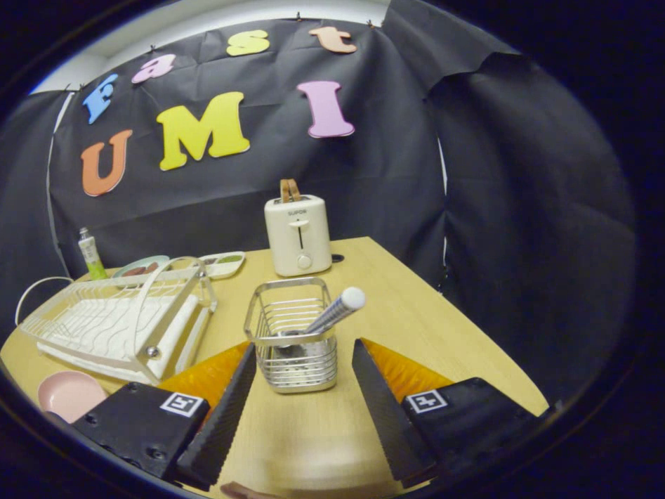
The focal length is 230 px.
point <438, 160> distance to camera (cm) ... 76.0
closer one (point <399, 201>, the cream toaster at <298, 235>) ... cream toaster at <298, 235>
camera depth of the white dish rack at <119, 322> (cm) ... 24.7
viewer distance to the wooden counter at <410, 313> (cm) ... 30.0
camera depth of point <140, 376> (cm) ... 14.5
